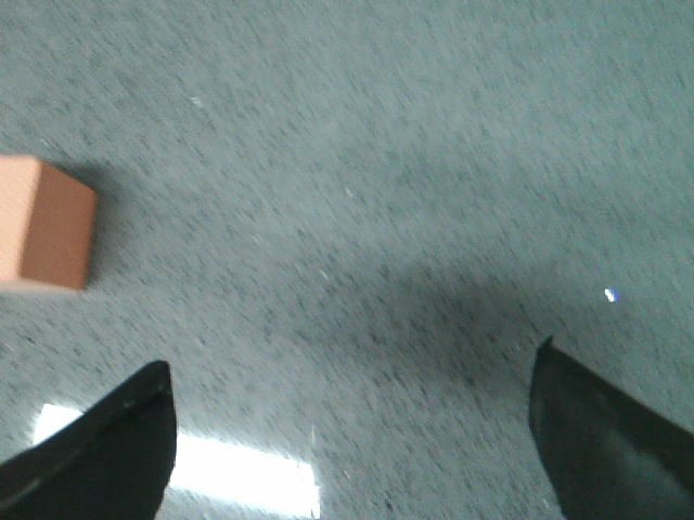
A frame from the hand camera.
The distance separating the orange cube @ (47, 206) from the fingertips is 216 millimeters.
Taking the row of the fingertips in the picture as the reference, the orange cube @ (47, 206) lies above it.
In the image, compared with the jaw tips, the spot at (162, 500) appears lower.
